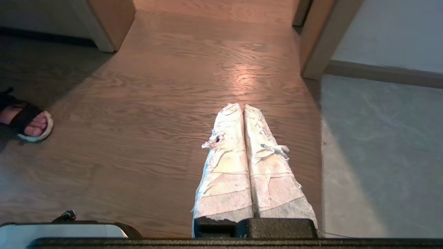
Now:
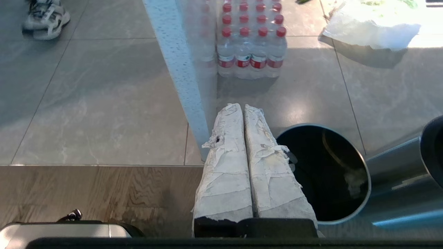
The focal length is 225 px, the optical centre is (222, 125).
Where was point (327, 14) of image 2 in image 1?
out of view
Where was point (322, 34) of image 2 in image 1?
out of view
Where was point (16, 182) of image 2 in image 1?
[117, 155]
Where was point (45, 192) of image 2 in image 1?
[138, 176]
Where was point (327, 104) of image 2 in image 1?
out of view
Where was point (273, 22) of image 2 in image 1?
out of view
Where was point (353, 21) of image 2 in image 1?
out of view
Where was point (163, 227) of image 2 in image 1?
out of view
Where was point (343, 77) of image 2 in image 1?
out of view
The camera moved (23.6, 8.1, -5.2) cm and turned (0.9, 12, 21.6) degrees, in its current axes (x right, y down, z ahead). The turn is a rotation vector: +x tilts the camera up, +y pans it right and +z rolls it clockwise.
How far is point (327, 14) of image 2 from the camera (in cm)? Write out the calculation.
In image 1: out of view, so can't triangulate
Estimated depth ~ 109.2 cm
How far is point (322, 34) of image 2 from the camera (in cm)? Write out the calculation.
In image 1: out of view, so can't triangulate
Estimated depth ~ 102.4 cm
